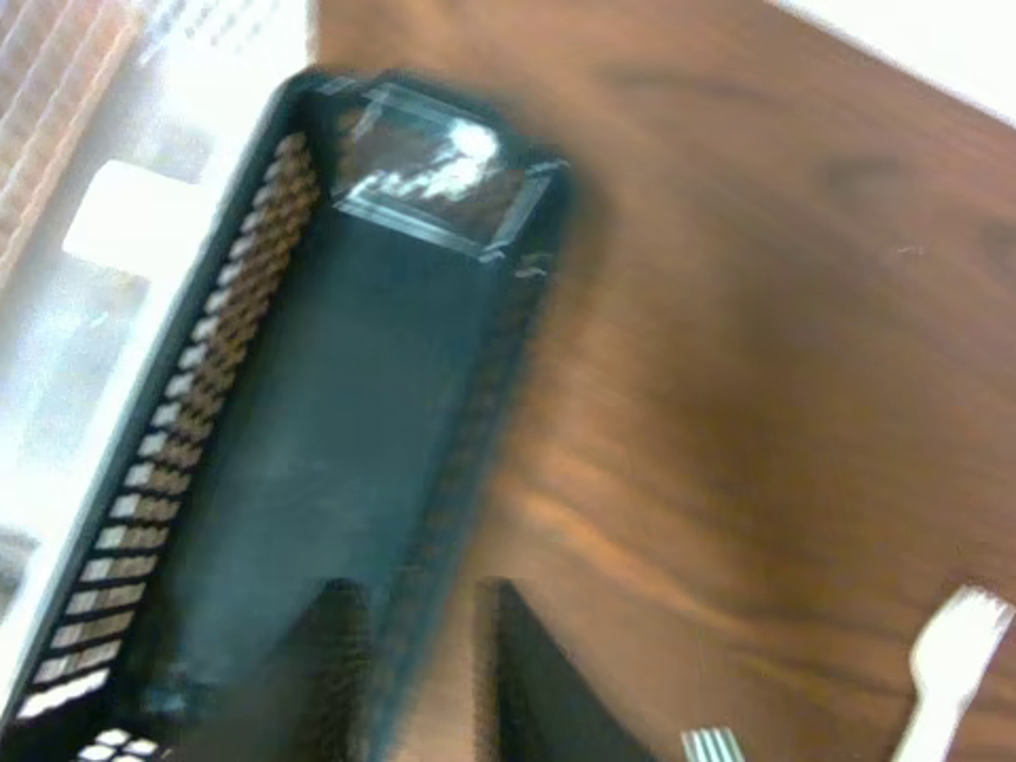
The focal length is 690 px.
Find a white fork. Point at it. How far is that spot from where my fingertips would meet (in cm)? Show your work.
Where the fingertips would meet: pixel (415, 630), depth ≈ 9.5 cm
White fork: pixel (966, 627), depth ≈ 32.9 cm
Forward = object depth - fingertip depth = 32.9 - 9.5 = 23.4 cm
Right of the fingertips ≈ 26.6 cm
Down from the fingertips ≈ 8.6 cm
Total distance = sqrt(forward^2 + right^2 + down^2) = sqrt(23.4^2 + 26.6^2 + 8.6^2) = 36.5 cm
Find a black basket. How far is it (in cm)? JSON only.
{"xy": [293, 477], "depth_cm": 32.6}
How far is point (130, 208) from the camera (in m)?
0.35
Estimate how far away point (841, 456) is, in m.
0.34
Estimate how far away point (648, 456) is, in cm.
34.1
